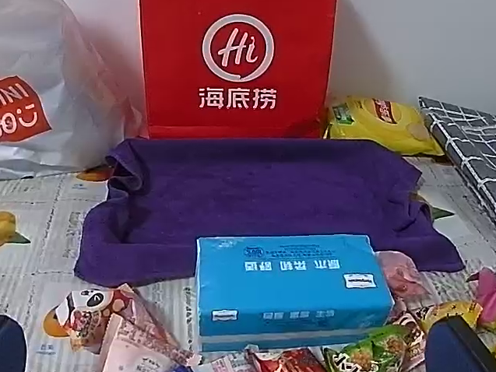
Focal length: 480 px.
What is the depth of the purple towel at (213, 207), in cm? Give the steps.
Actual size ≈ 34.9 cm
Edge pixels: (88, 213), (416, 199)
Apparent size = sqrt((416 - 88)^2 + (213 - 199)^2) = 328 px
Depth = focal length * actual size / apparent size = 480 * 34.9 / 328 = 51.1 cm
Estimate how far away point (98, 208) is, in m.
0.470
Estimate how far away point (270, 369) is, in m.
0.328
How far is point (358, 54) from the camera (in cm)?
69.8
